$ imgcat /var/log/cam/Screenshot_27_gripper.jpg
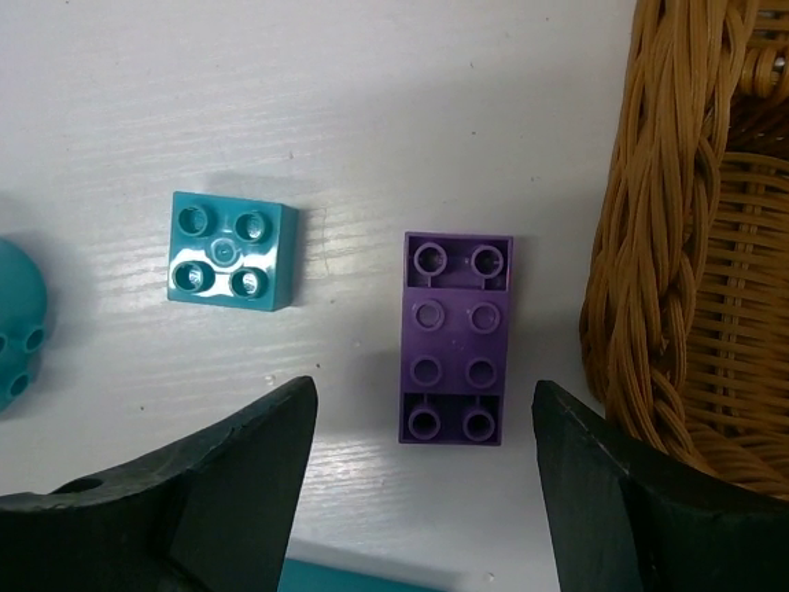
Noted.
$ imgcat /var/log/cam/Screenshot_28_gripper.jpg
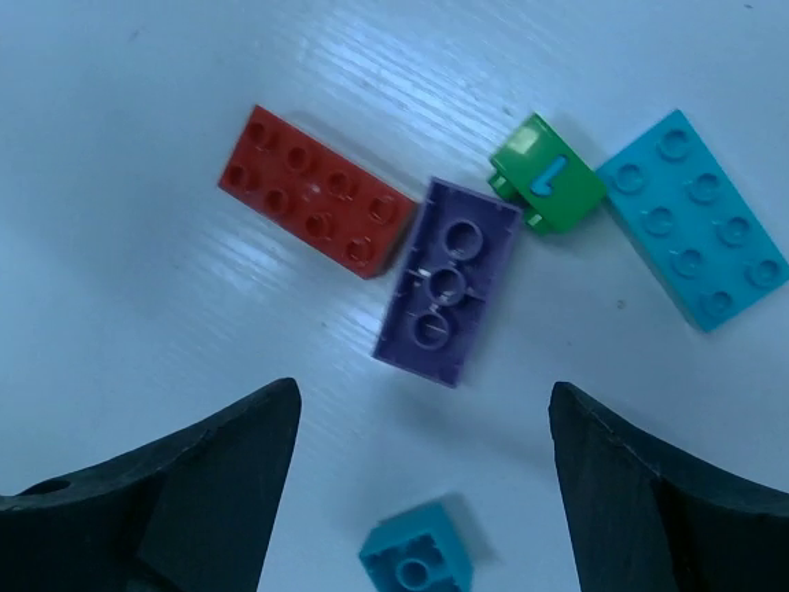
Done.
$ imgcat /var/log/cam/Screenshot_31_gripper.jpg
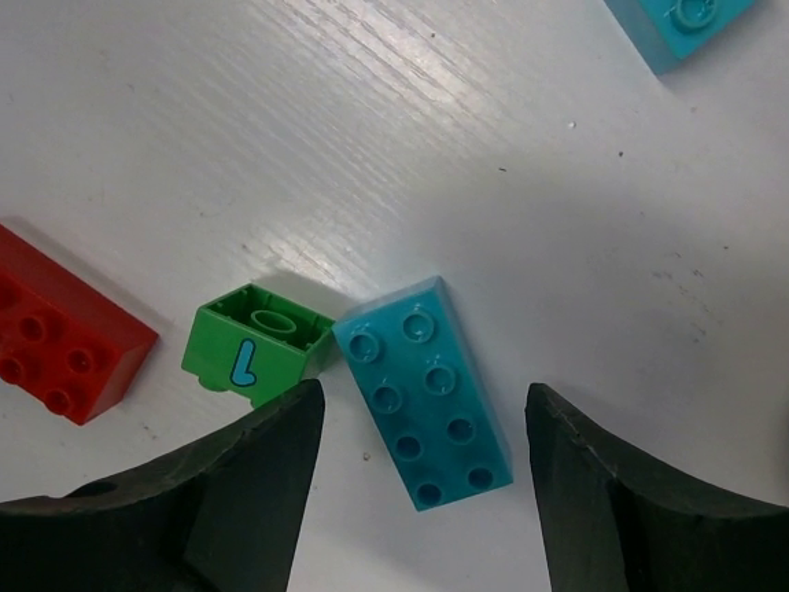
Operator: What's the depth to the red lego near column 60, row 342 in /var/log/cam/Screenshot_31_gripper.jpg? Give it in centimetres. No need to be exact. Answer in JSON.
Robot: {"value_cm": 16}
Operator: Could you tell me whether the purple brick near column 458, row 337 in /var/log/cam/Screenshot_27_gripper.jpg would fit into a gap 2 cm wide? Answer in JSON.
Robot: {"value": false}
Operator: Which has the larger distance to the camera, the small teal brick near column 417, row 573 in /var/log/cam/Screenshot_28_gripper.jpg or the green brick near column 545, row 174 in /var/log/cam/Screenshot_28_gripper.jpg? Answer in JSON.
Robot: {"value": "small teal brick"}
